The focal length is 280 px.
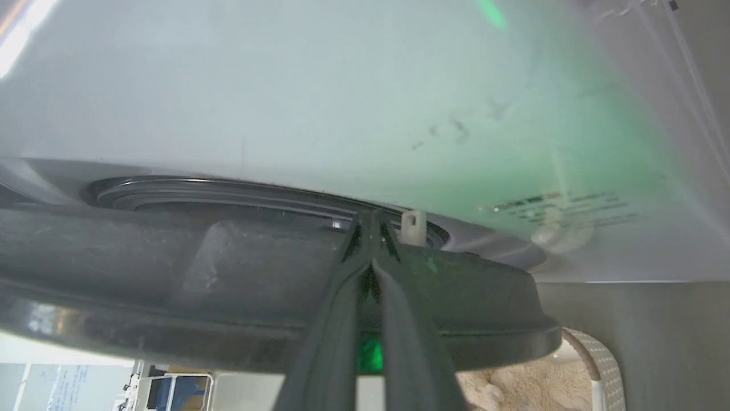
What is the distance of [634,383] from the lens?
0.375 m

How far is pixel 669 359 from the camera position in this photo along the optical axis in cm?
35.6

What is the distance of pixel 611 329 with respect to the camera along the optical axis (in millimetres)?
407

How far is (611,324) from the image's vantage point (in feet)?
1.339

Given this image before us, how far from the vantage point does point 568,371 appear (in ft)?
1.265

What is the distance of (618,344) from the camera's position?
399 mm
